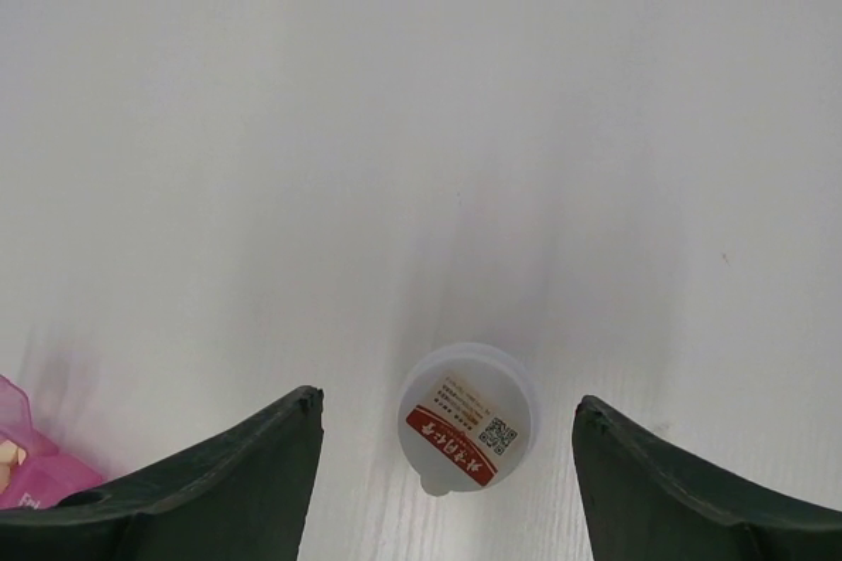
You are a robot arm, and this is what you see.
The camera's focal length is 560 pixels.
Prompt: Determine if the end effector, advanced 2.2 inches along its pointing direction, would still be short of the pink pill box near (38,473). (Y/N)
Response: N

Prompt: The pink pill box is on the left or the right of the end effector?
Response: Left.

Prompt: What's the horizontal offset of the small white bottle from the tool tip in this view in inches?
Response: Probably 0.3 inches to the right.

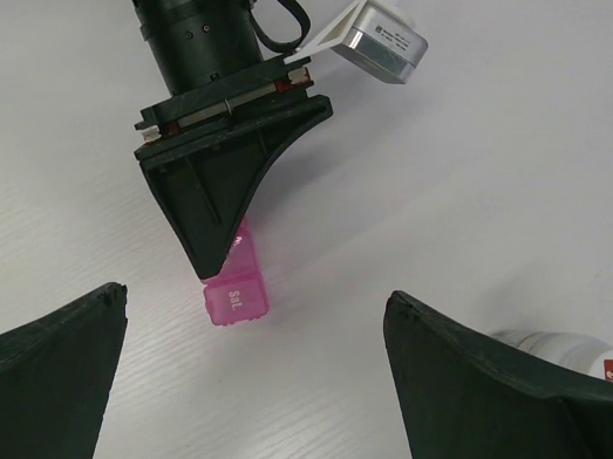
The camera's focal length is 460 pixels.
Prompt: Determine if the end effector, advanced 1.2 inches along its pointing direction, would still be short of the white bottle. (Y/N)
Response: N

Prompt: The white bottle is on the left or the right of the end effector?
Response: Right.

